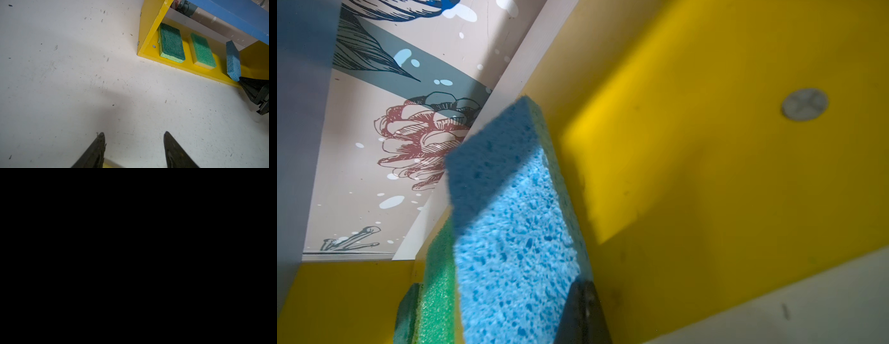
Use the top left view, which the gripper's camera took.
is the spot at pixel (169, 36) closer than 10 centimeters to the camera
nope
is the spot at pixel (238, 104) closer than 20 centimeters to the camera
nope
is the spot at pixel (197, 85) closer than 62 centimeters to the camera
yep
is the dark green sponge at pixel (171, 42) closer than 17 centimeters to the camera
nope
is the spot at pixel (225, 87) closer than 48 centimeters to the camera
yep
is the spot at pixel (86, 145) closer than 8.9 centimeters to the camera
nope
